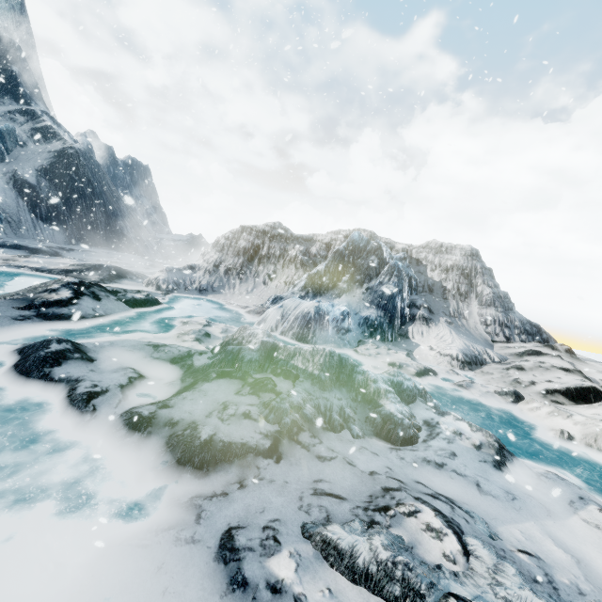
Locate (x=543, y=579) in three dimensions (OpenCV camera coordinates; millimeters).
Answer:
(2590, 2982, 3219)

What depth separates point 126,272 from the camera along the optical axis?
17.5m

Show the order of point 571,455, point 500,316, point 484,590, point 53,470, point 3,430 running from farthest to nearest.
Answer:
point 500,316 > point 571,455 > point 3,430 > point 53,470 > point 484,590

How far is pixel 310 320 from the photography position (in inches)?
447

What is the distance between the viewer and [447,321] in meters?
14.9

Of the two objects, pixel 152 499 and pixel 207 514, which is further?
pixel 152 499

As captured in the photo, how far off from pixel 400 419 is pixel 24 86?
185 ft

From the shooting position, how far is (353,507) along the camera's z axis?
362cm

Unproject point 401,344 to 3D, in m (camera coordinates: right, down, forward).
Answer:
(4.36, 1.90, 13.11)

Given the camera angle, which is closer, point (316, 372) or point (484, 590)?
point (484, 590)

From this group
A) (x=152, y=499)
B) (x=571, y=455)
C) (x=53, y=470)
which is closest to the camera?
(x=152, y=499)

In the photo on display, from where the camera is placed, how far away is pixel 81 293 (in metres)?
10.2

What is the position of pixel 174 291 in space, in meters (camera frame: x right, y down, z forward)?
(-6.82, -0.53, 16.22)

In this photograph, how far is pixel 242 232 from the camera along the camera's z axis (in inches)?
805

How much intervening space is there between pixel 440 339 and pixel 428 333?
658 mm

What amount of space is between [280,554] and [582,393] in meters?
10.2

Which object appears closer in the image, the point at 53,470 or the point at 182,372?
the point at 53,470

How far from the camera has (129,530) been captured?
3.21 metres

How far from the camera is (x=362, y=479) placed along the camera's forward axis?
4246 mm

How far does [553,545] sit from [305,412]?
363 cm

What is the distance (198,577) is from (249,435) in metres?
1.80

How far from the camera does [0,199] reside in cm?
2528

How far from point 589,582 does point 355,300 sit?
12000mm
